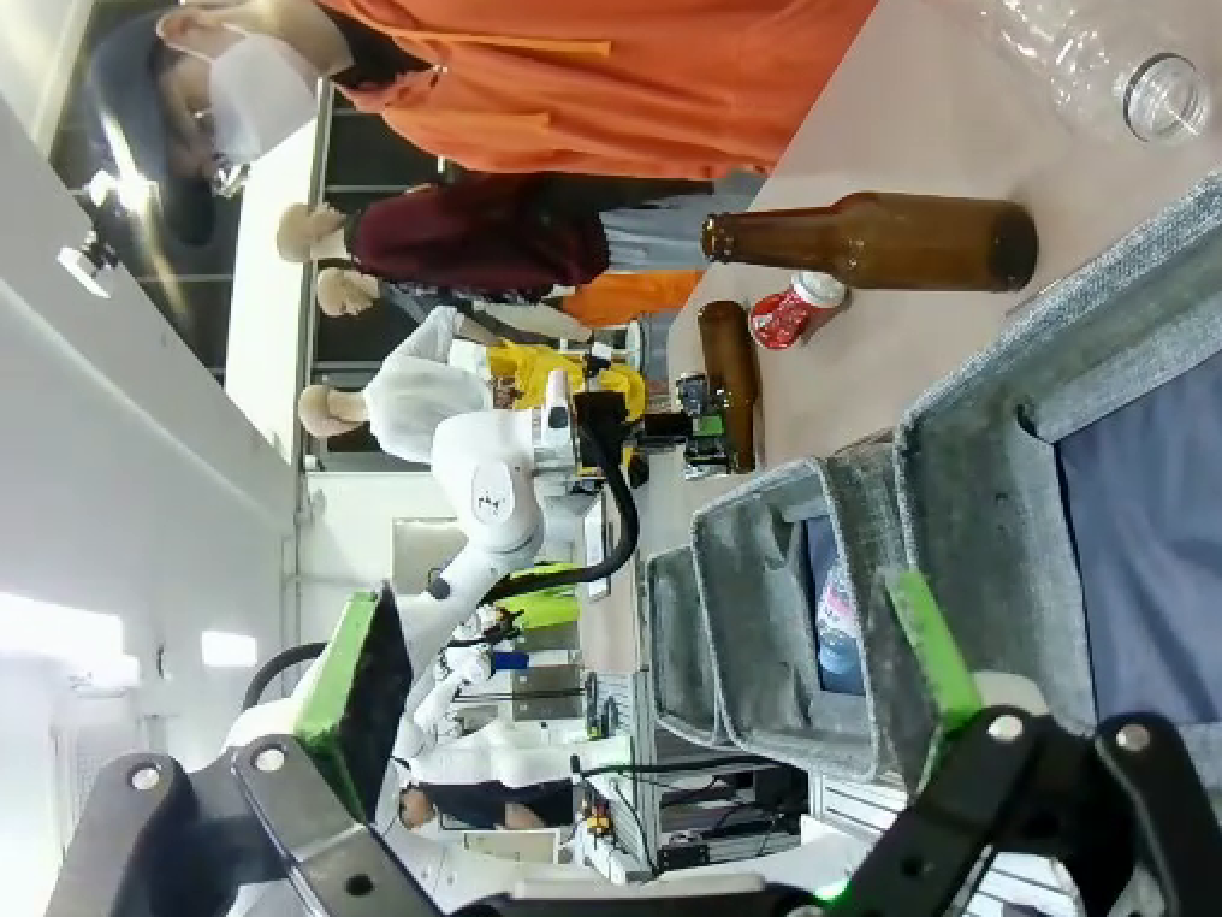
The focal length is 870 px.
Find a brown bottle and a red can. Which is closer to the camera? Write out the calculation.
Brown bottle: pixel (869, 241), depth ≈ 44.1 cm
Red can: pixel (785, 316), depth ≈ 75.7 cm
Compare the depths: 44.1 < 75.7
Closer: brown bottle
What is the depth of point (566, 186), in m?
2.17
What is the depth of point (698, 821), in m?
2.36
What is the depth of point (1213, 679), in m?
0.31
